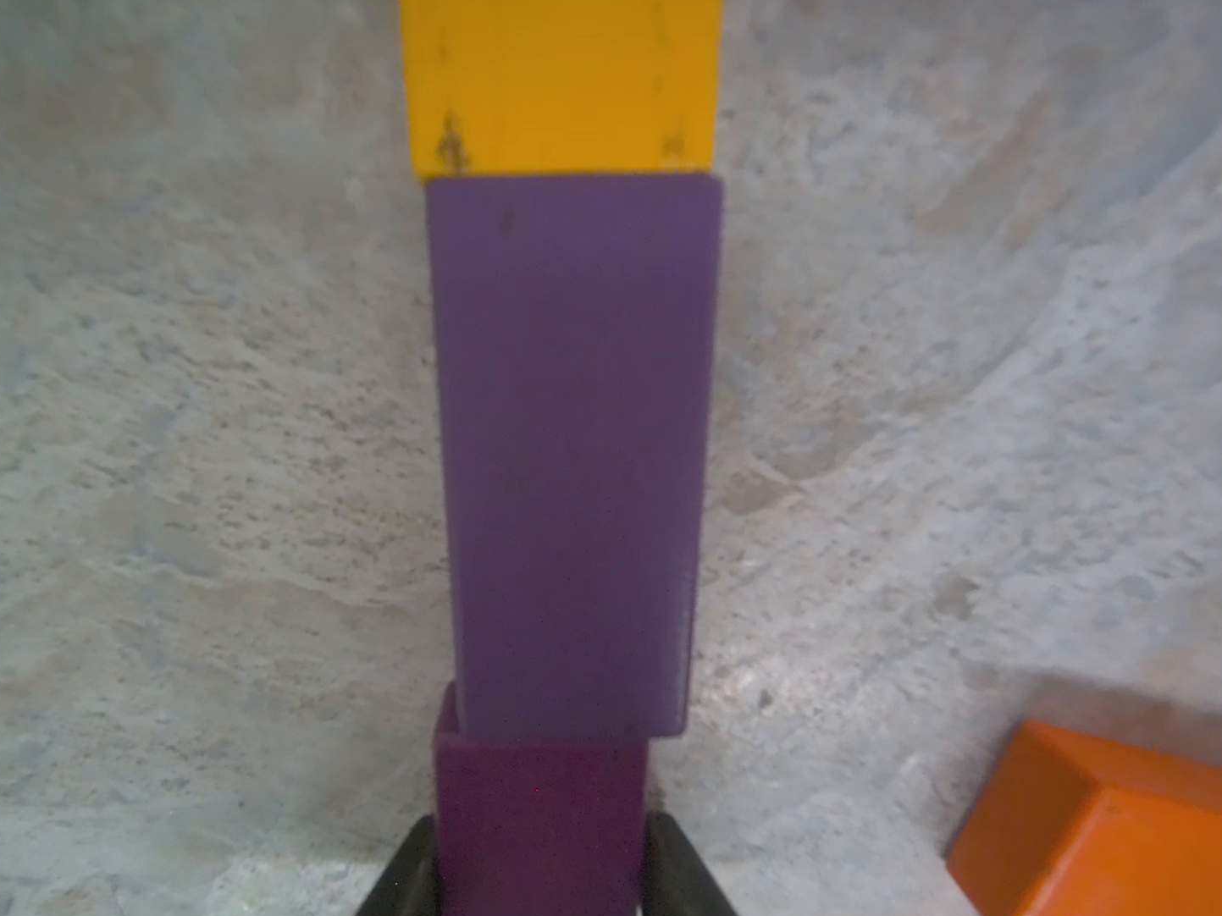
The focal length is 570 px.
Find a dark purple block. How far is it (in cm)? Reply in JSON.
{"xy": [541, 796], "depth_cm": 7.6}
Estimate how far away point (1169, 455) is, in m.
0.07
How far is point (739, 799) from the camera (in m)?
0.09
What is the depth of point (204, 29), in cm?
6.2
